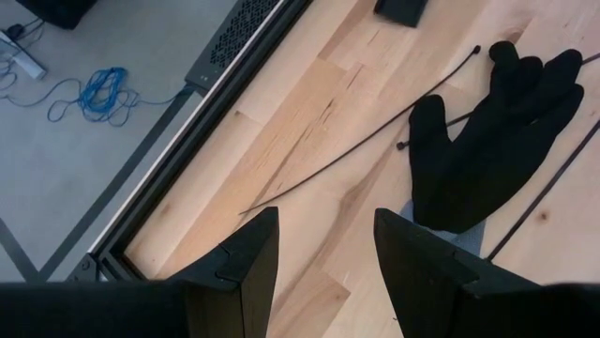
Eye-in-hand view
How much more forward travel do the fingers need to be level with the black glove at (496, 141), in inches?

6 in

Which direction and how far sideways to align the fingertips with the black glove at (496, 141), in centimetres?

right: 16 cm

